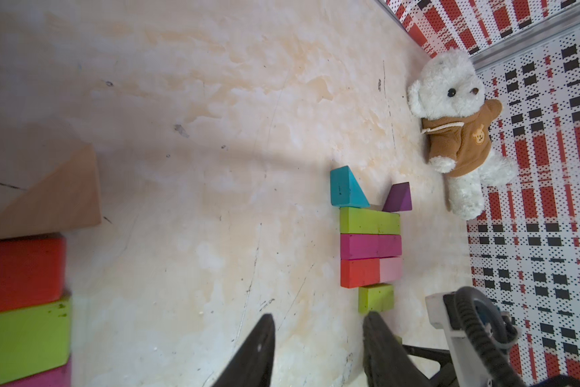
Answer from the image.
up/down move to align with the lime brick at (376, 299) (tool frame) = Down by 15.1 cm
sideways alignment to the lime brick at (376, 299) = Right by 7.4 cm
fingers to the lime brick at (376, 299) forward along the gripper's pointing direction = 14.0 cm
